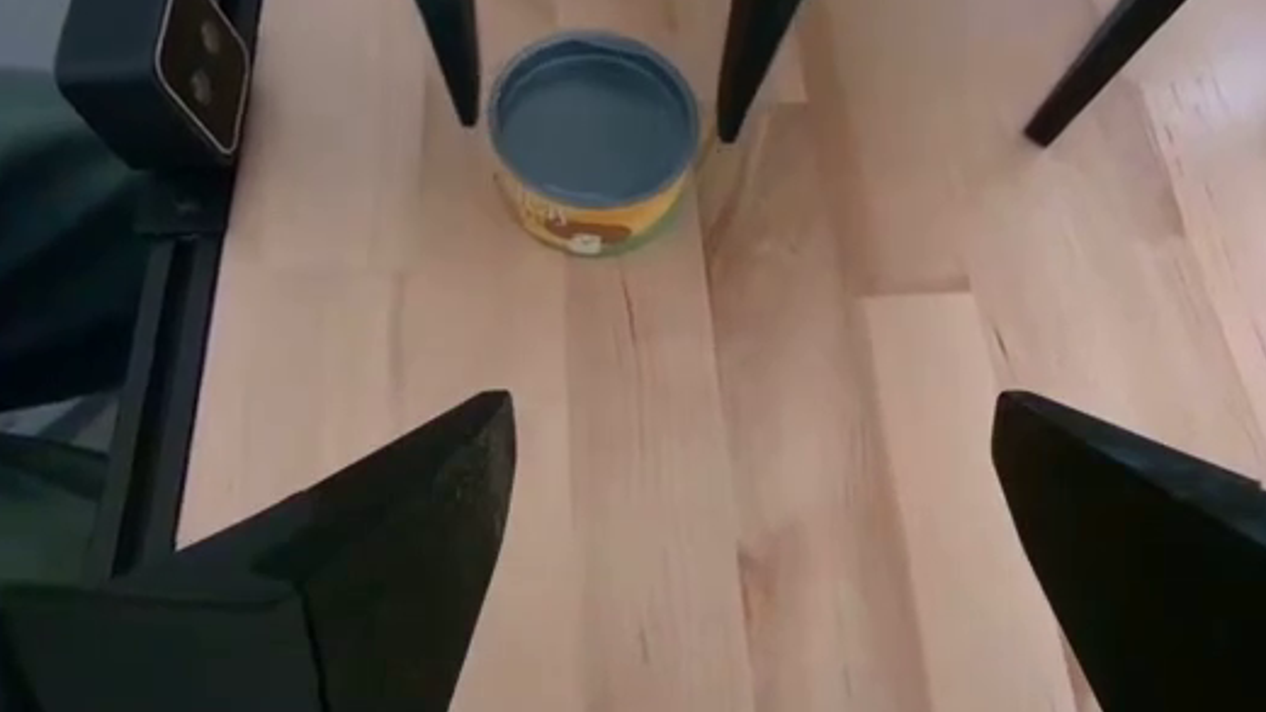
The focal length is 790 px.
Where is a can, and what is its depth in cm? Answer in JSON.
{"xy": [591, 105], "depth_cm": 24.2}
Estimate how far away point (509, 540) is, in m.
0.217
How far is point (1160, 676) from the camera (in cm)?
7.6
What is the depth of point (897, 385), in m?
0.253
